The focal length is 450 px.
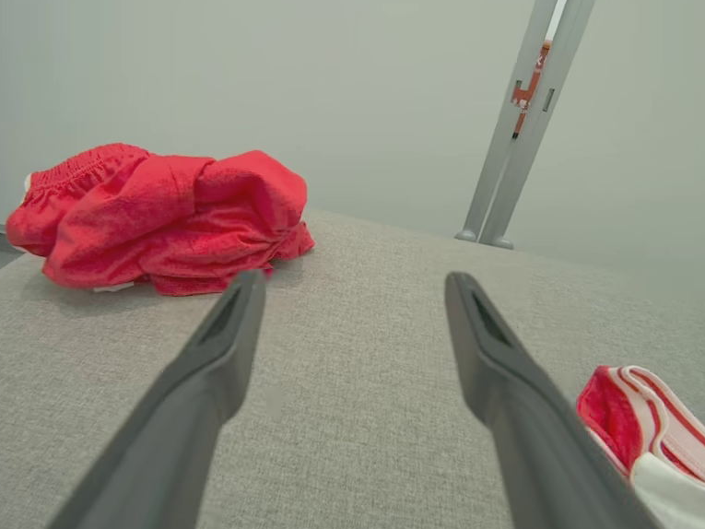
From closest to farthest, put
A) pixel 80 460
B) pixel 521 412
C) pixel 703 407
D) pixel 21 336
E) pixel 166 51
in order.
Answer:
pixel 521 412 → pixel 80 460 → pixel 21 336 → pixel 703 407 → pixel 166 51

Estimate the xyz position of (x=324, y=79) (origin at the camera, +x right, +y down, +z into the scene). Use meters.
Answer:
(-0.044, -0.295, 0.714)

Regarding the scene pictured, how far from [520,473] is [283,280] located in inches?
11.74

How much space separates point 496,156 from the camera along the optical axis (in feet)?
2.485

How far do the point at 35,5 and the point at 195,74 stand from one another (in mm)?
273

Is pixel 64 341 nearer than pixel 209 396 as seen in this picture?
No

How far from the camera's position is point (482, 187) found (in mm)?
785

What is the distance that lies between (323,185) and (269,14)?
28.2cm

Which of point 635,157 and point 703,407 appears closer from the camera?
point 703,407

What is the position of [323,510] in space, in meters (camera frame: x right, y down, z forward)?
(-0.013, 0.115, 0.209)

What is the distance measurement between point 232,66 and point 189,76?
76mm

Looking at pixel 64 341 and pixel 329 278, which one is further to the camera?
pixel 329 278

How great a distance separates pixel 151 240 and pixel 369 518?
21.4 centimetres

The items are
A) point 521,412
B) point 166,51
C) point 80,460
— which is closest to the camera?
point 521,412

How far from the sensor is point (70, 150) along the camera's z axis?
79.7cm

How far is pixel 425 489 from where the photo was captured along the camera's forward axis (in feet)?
0.736

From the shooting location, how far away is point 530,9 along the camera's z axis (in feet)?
2.123

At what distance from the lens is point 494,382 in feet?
0.254

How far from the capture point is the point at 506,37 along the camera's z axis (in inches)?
26.31

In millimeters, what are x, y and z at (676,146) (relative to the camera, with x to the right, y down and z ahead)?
(518, -189, 718)

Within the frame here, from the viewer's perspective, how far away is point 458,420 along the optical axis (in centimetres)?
26.1

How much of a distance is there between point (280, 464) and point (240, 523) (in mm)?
33

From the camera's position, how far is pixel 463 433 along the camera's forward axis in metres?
0.255
